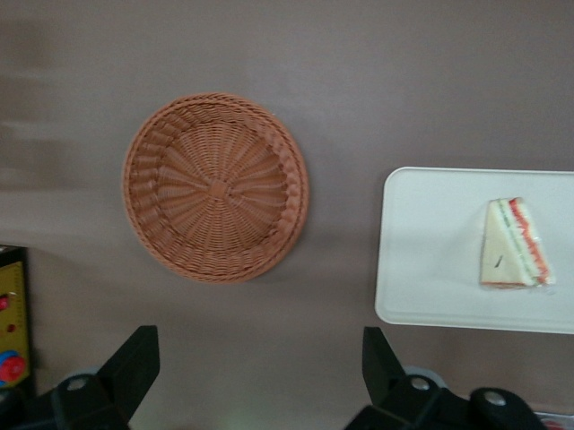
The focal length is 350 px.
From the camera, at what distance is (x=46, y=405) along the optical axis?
0.100 metres

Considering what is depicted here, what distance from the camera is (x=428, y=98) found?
0.533 m

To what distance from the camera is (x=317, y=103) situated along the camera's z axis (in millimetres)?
547

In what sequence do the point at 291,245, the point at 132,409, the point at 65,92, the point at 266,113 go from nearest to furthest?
the point at 132,409 → the point at 266,113 → the point at 291,245 → the point at 65,92

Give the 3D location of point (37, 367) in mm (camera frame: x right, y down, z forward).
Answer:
(-491, 289, 674)

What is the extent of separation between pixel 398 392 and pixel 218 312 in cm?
56.0

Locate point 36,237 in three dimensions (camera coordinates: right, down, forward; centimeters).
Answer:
(-45.9, 3.3, 62.7)

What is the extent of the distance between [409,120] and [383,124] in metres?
0.040

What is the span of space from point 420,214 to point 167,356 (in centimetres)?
52.1

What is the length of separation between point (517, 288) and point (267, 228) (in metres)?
0.422

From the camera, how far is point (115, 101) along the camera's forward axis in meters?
0.572

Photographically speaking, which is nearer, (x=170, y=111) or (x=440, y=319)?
(x=170, y=111)

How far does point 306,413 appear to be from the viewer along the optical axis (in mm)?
644

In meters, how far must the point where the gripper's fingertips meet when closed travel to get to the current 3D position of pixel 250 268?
0.394

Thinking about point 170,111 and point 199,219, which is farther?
point 199,219

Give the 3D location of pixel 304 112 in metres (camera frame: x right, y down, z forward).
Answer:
(0.024, -0.170, 0.551)

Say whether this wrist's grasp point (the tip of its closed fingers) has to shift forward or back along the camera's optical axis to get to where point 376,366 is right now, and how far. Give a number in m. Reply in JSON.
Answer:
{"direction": "back", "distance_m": 0.041}

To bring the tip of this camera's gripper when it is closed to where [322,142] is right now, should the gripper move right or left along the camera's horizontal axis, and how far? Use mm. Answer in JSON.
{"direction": "right", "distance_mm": 65}

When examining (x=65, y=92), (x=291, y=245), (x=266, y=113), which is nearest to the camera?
(x=266, y=113)

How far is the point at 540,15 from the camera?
1.642 feet

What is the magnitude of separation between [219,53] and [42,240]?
1.506 ft

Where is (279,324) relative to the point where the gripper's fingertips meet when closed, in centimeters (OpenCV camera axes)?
(-0.6, 13.5, 45.5)

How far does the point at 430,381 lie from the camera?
0.103m

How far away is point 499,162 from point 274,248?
376 millimetres

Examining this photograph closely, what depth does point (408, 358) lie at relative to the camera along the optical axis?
60.9 cm

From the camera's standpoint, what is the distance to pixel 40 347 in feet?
2.185

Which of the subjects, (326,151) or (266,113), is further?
(326,151)
